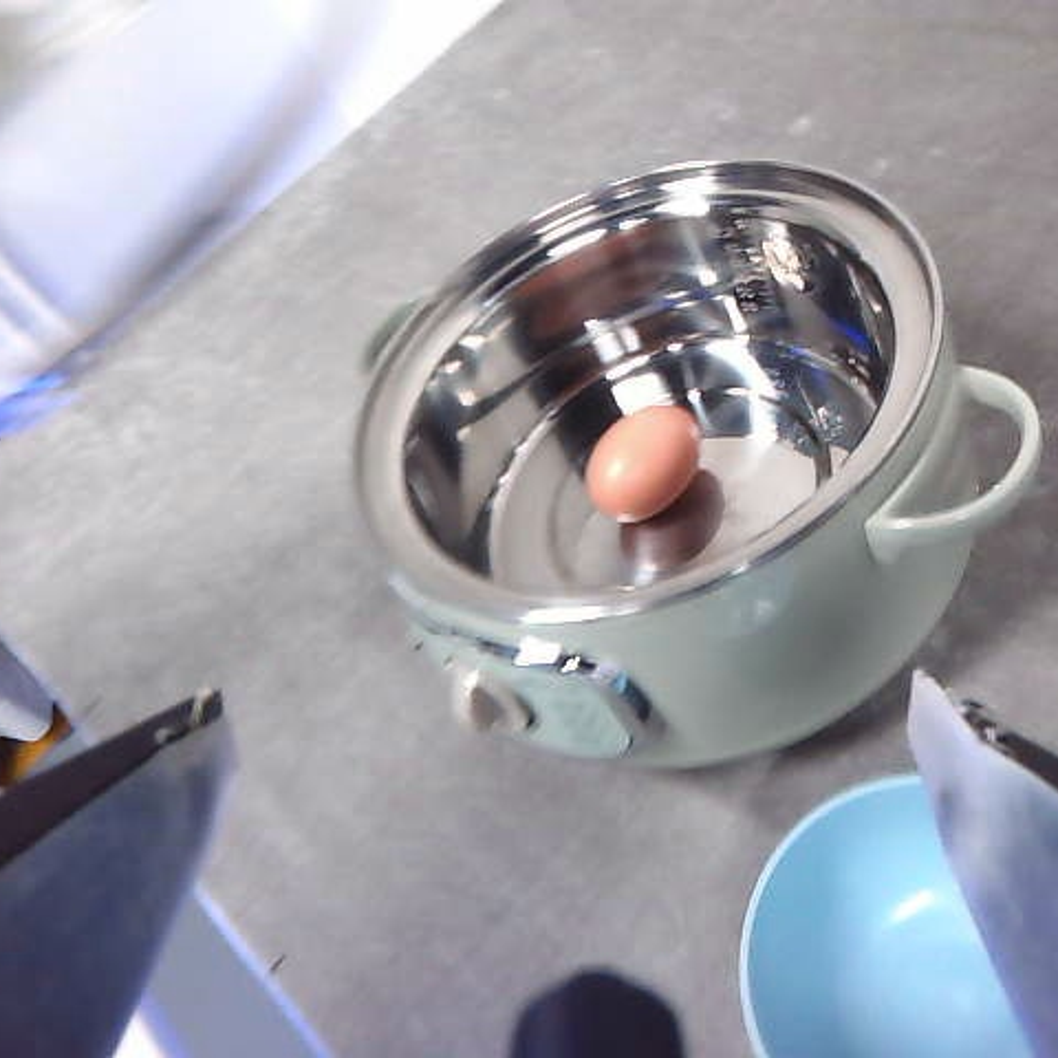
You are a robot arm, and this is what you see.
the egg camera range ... 41.5 cm
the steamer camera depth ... 32.7 cm
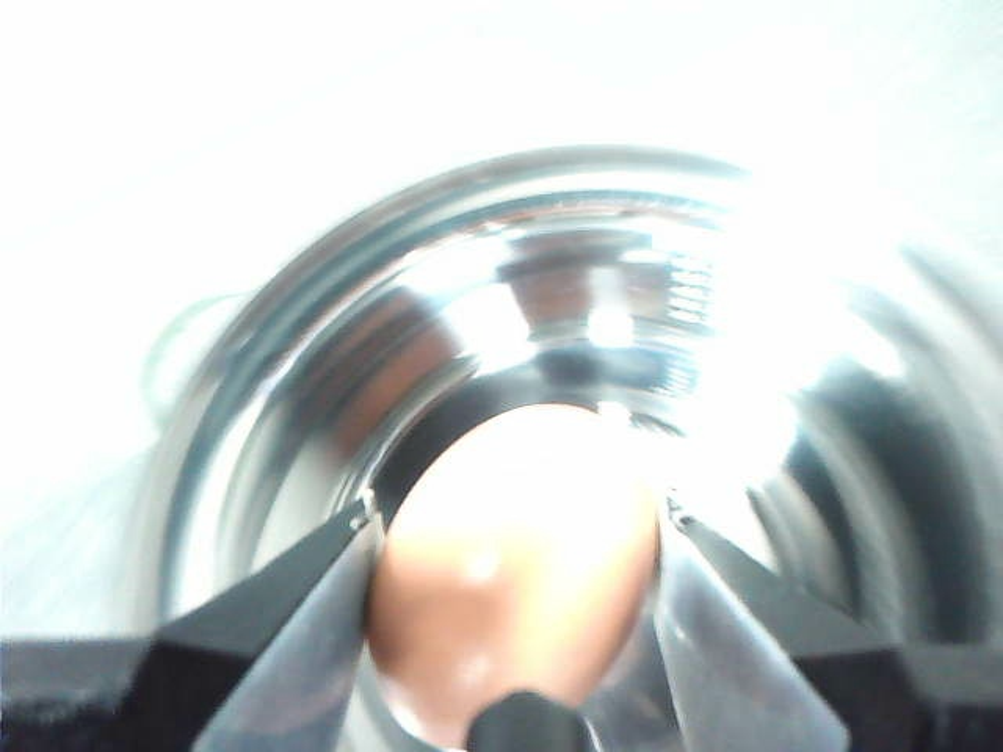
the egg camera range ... 10.3 cm
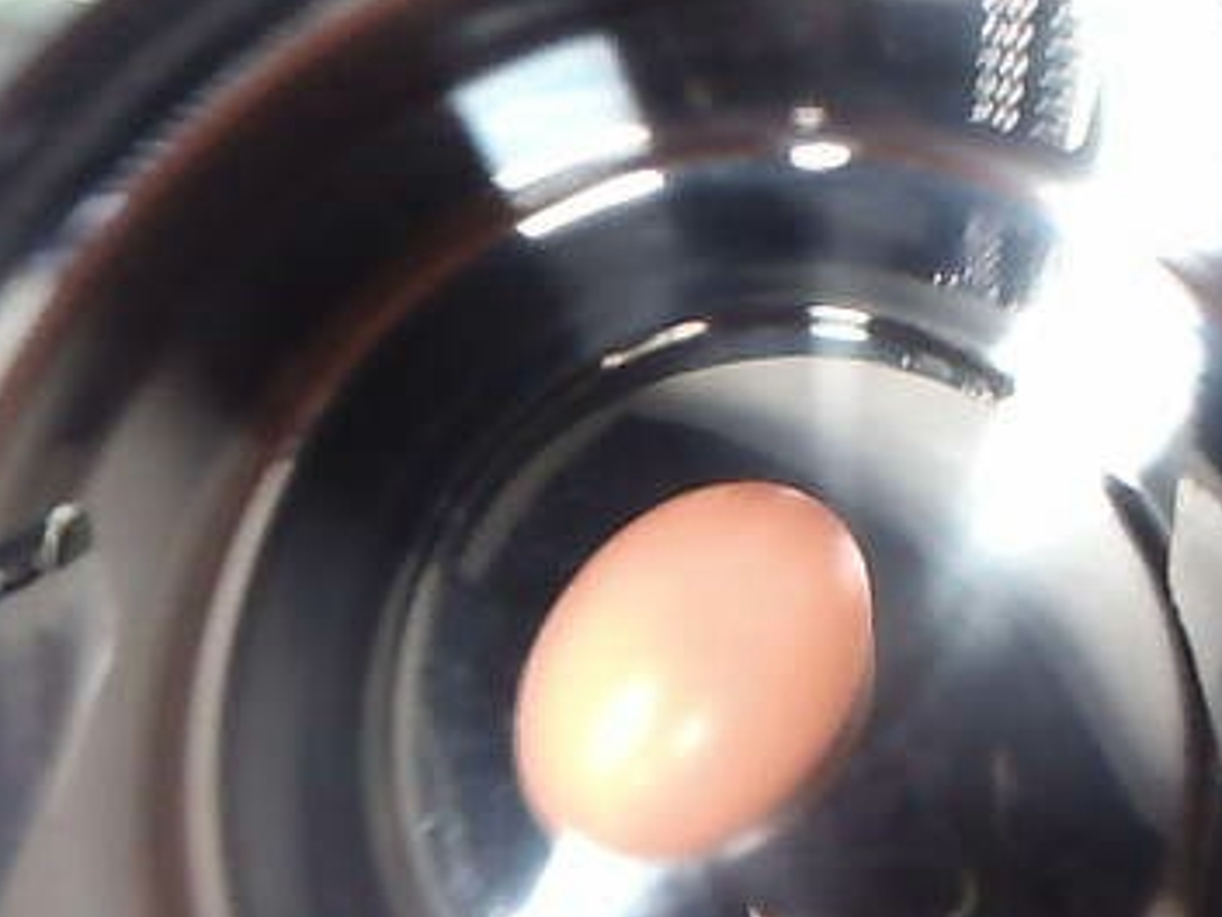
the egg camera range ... 20.7 cm
